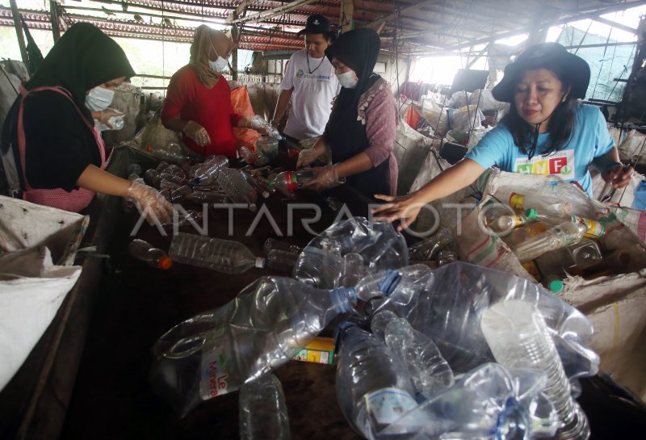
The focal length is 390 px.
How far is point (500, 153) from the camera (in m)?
1.30
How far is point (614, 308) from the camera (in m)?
0.95
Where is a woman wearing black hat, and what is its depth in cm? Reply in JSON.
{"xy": [532, 132], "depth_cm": 129.4}
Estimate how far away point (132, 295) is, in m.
1.07
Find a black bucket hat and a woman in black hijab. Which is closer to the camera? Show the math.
Black bucket hat: at (545, 61), depth: about 119.6 cm
Woman in black hijab: at (358, 120), depth: about 156.5 cm
Depths: 119.6 < 156.5
Closer: black bucket hat
